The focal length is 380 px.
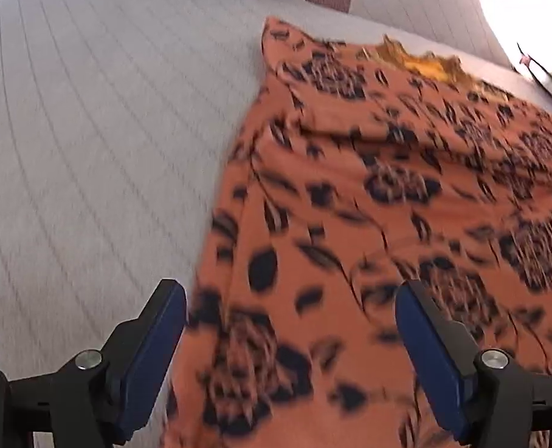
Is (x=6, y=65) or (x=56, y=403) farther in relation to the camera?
(x=6, y=65)

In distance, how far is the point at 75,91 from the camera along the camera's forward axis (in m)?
0.30

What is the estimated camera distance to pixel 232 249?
0.22 meters

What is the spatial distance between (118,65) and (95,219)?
19.9 centimetres

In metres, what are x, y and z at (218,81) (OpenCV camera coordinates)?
(-0.057, -0.139, 0.344)

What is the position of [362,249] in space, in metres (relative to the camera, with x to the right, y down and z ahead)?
(0.057, 0.018, 0.244)

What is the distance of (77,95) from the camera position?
0.966 ft

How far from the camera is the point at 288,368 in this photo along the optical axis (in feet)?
0.61

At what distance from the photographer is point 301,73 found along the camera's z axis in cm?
33.2

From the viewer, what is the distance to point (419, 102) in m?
0.37

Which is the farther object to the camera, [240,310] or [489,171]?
[489,171]

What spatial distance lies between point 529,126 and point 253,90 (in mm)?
372

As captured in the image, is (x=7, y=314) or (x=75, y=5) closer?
(x=7, y=314)

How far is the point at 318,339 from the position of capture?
0.20m

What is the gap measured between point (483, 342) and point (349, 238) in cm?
11.8

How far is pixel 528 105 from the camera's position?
17.97 inches

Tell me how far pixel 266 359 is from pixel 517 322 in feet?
0.60

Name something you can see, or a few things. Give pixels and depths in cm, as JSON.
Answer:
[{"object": "orange floral garment", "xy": [386, 233], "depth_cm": 25.8}]
